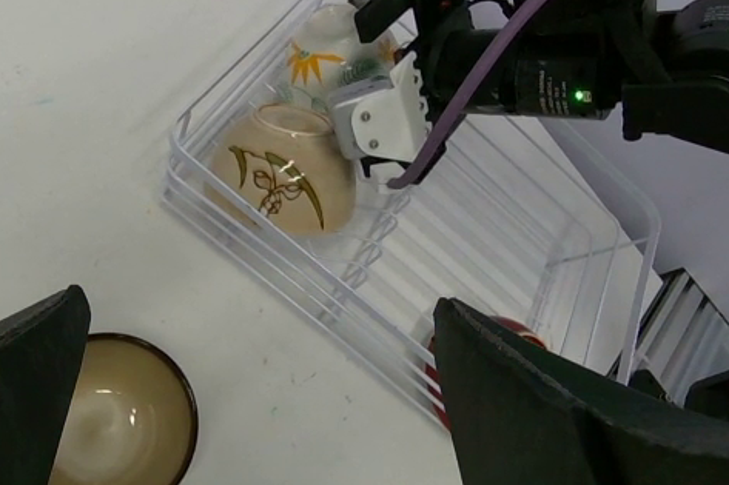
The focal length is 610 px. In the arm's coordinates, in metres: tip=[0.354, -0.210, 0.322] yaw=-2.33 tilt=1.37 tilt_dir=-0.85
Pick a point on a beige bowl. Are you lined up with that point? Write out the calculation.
Beige bowl: pixel (133, 424)
Spot straight below the gripper: (85, 447)
Offset right in the image: about 0.029 m
Offset up in the image: about 0.016 m
Image right, in the arm's axes = (cos(yaw), sin(yaw)) = (cos(-2.33), sin(-2.33)) = (-0.688, -0.725)
Image up, in the arm's axes = (-sin(yaw), cos(yaw)) = (0.725, -0.688)
Move = offset right * image right + offset up * image up = 0.029 * (-0.688, -0.725) + 0.016 * (0.725, -0.688) = (-0.008, -0.032) m
Goal = tip + move = (0.354, -0.210) + (-0.008, -0.032) = (0.346, -0.242) m
Distance to move = sqrt((-0.008)^2 + (-0.032)^2) = 0.033 m
Lined up (within 0.02 m)? 0.033 >= 0.02, so no
